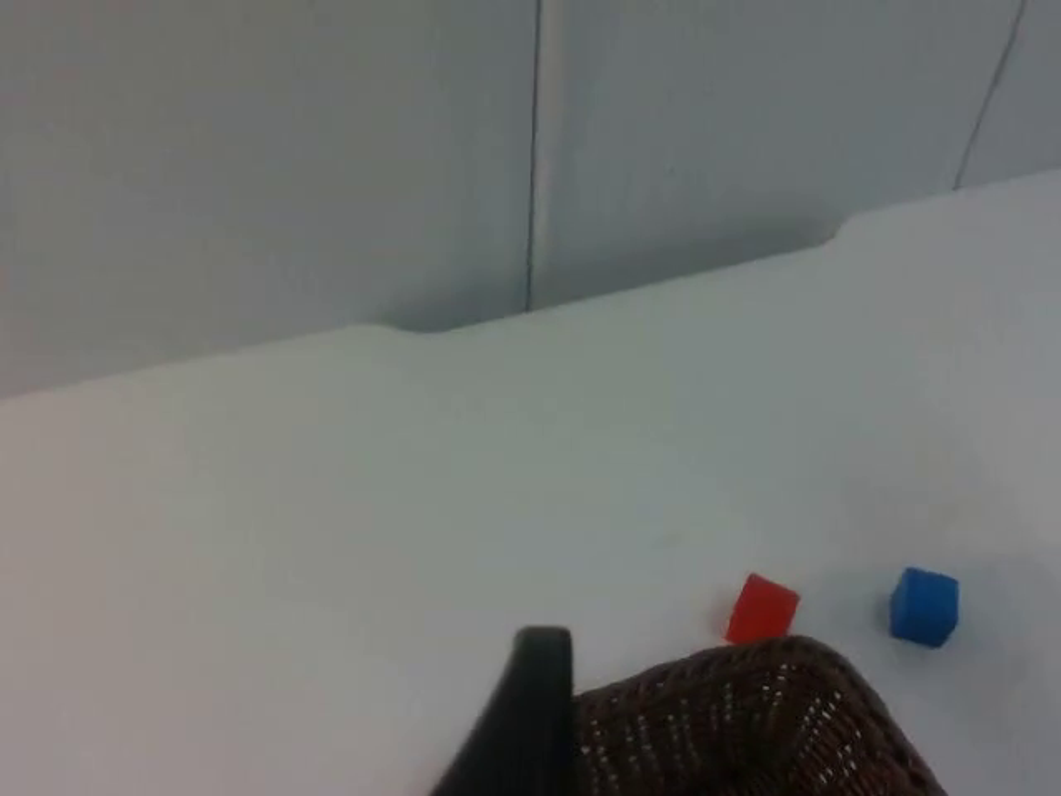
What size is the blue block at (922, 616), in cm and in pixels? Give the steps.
Actual span ~ 4.0 cm
Edges: (916, 643), (933, 572)
Span in the image = sqrt((933 - 916)**2 + (643 - 572)**2) = 73 px
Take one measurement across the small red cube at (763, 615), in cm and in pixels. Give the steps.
Actual span ~ 2.8 cm
Edges: (736, 605), (787, 625)
Span in the image = sqrt((787 - 736)**2 + (625 - 605)**2) = 55 px
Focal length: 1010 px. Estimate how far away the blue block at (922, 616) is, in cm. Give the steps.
Distance from the camera = focal length * actual span / span in the image = 1010 * 4.0 / 73 = 55.3 cm
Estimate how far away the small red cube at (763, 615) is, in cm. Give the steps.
Distance from the camera = focal length * actual span / span in the image = 1010 * 2.8 / 55 = 51.4 cm
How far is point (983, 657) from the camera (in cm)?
56.3
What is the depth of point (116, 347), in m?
0.673
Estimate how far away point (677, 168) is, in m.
0.755
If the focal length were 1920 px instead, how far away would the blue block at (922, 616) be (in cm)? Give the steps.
Distance from the camera = focal length * actual span / span in the image = 1920 * 4.0 / 73 = 105.2 cm
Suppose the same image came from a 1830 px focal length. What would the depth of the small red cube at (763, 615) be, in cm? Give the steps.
Distance from the camera = focal length * actual span / span in the image = 1830 * 2.8 / 55 = 93.2 cm
